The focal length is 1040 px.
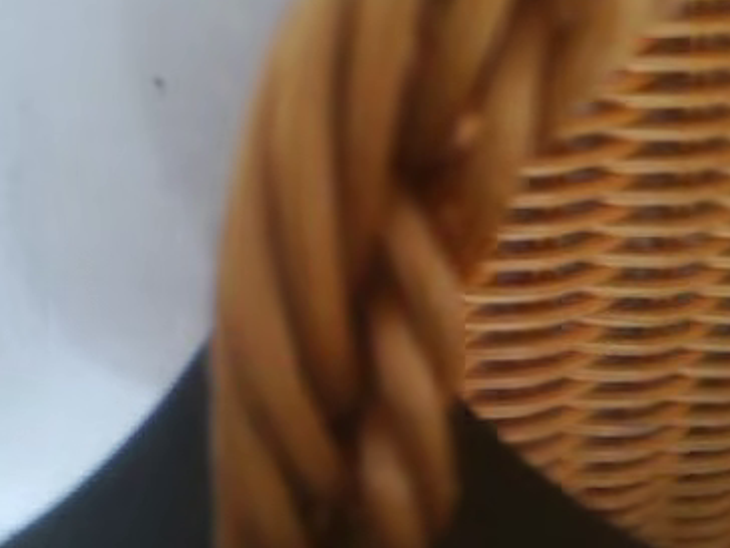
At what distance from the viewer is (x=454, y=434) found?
0.300ft

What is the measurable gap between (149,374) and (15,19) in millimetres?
63

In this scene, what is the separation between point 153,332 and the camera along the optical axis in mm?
171

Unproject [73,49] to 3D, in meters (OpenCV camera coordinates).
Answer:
(-0.042, -0.032, 0.144)

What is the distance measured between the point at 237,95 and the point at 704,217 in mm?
85

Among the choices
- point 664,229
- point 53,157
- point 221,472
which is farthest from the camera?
point 664,229

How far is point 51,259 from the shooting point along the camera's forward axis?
15.9cm

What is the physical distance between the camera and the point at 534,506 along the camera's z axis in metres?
0.079

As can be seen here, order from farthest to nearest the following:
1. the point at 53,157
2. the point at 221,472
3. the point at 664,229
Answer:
1. the point at 664,229
2. the point at 53,157
3. the point at 221,472

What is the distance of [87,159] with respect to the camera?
153 mm

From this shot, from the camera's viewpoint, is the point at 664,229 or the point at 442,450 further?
the point at 664,229

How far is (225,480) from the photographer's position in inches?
3.28

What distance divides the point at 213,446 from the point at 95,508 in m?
0.013

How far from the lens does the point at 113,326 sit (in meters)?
0.167

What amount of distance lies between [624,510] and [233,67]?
0.380ft

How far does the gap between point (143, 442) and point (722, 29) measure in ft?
0.404

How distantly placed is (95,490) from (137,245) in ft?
0.279

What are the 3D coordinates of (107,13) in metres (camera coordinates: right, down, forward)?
(-0.037, -0.037, 0.144)

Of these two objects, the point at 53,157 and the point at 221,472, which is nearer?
the point at 221,472

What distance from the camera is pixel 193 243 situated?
165 mm

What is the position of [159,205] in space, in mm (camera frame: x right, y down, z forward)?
(-32, -11, 160)

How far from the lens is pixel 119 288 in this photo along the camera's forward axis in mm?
165

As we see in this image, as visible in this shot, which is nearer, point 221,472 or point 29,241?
point 221,472
